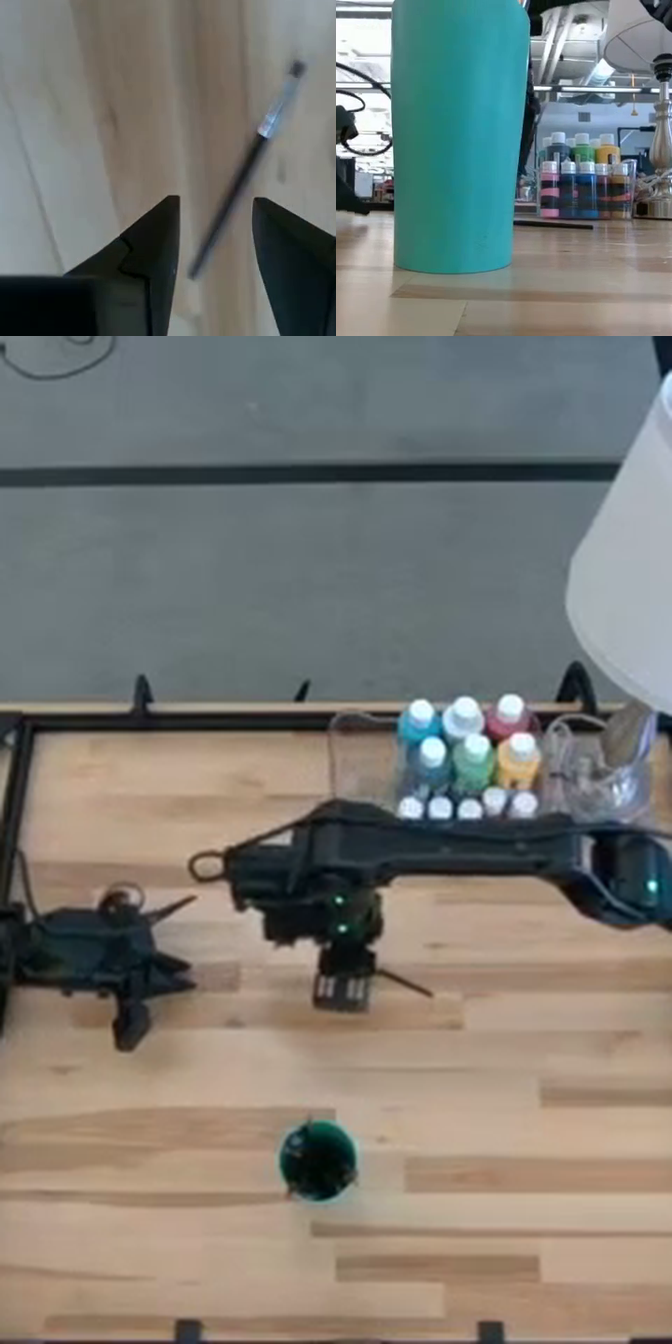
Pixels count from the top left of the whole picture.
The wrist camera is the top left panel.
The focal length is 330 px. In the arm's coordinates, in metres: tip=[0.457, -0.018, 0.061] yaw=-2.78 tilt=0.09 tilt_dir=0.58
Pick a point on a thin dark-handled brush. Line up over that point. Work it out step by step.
Thin dark-handled brush: at (252, 152)
Where the gripper would land: (218, 144)
Offset right in the image ≈ 0.017 m
Offset up in the image ≈ -0.003 m
Image right, in the arm's axes = (cos(yaw), sin(yaw)) = (cos(-2.78), sin(-2.78)) = (-0.935, -0.354)
Image up, in the arm's axes = (-sin(yaw), cos(yaw)) = (0.354, -0.935)
Move = offset right · image right + offset up · image up = 0.017 · (-0.935, -0.354) + (-0.003) · (0.354, -0.935) = (-0.017, -0.003) m
Goal = tip + move = (0.457, -0.018) + (-0.017, -0.003) = (0.440, -0.021) m
Distance to move = √((-0.017)² + (-0.003)²) = 0.017 m
Lined up before moving (within 0.02 m)? 0.017 < 0.02, so yes
